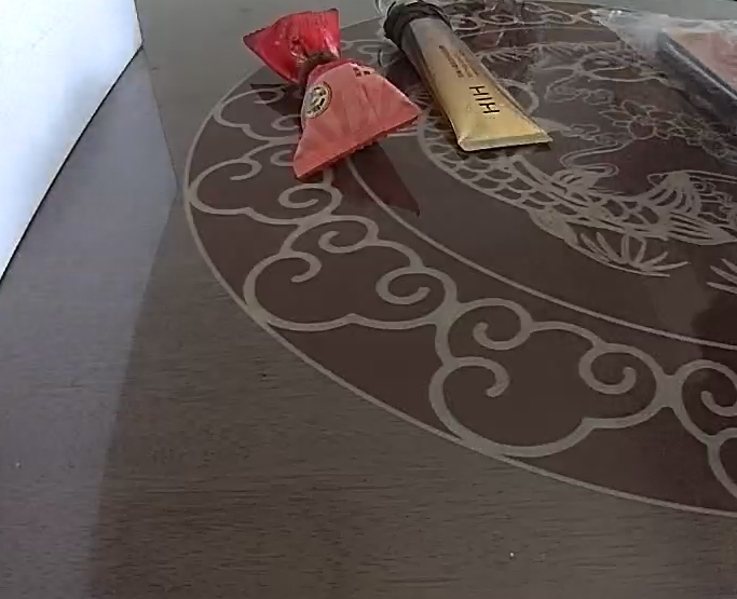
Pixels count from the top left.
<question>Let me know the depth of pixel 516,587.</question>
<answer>11.2 cm</answer>
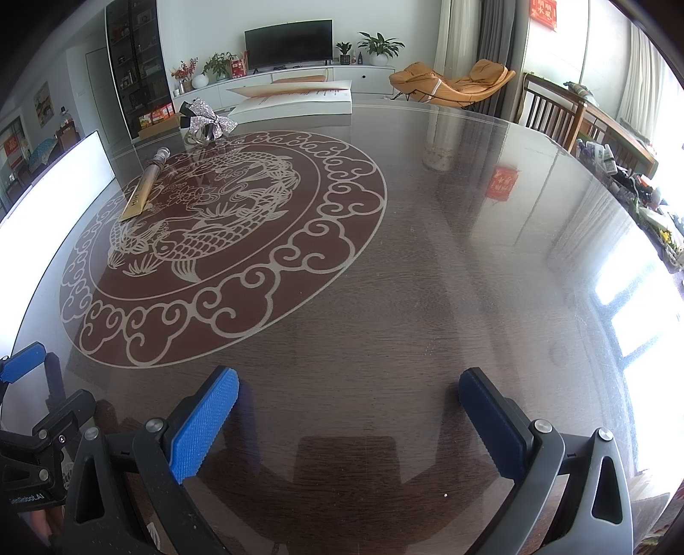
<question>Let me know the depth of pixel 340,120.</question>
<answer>32.3 cm</answer>
